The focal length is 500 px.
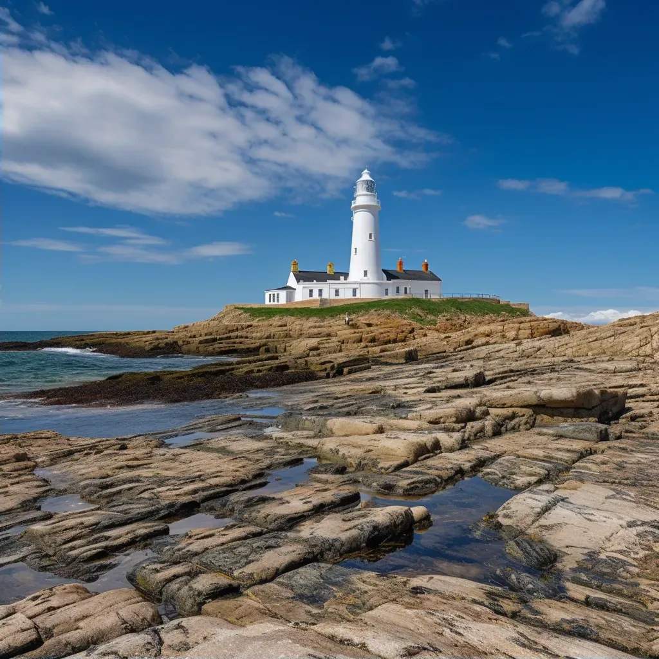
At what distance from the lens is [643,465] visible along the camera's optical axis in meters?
11.5

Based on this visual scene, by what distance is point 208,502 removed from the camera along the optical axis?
9977 mm

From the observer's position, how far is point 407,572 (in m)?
7.18

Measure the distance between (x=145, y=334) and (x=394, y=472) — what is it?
6240 cm

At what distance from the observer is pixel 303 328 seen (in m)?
53.2

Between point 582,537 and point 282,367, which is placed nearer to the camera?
point 582,537

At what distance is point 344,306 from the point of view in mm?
72875

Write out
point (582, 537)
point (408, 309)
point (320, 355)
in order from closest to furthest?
point (582, 537)
point (320, 355)
point (408, 309)

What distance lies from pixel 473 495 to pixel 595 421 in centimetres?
767

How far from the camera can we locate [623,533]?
7.99 meters

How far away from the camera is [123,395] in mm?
27172

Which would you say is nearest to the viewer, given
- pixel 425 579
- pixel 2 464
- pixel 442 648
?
pixel 442 648

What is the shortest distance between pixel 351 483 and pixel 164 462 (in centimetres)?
487

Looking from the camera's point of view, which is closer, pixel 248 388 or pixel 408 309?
pixel 248 388

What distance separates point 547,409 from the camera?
16219 mm

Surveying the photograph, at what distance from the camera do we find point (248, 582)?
21.6ft

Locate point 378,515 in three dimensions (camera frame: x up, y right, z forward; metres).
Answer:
(-3.14, 0.82, 8.42)

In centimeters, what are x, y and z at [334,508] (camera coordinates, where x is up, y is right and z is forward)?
(-335, 9, 934)

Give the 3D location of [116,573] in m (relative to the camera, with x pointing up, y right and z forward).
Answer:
(-3.55, -3.11, 7.25)

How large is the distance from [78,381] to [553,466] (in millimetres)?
33033

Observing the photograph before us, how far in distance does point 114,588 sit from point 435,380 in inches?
693

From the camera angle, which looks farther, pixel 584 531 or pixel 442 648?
pixel 584 531

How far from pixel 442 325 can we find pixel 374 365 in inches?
840
